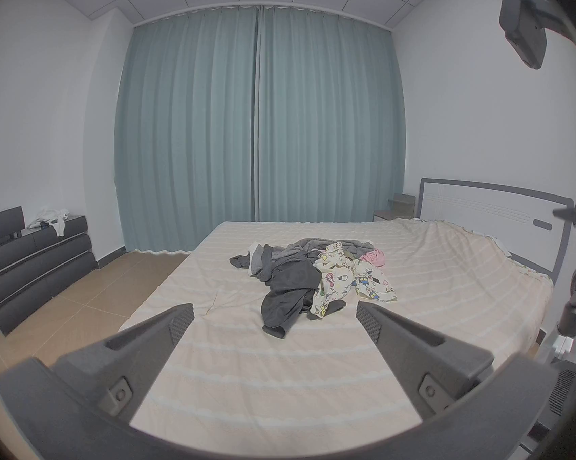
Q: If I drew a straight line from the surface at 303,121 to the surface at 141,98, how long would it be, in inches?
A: 69.2 inches
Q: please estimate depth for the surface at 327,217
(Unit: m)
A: 1.802 metres
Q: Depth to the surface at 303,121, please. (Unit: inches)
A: 59.4 inches
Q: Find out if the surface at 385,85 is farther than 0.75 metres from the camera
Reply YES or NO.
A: YES
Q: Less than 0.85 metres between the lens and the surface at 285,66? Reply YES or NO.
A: NO
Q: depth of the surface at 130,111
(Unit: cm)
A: 117.5 centimetres
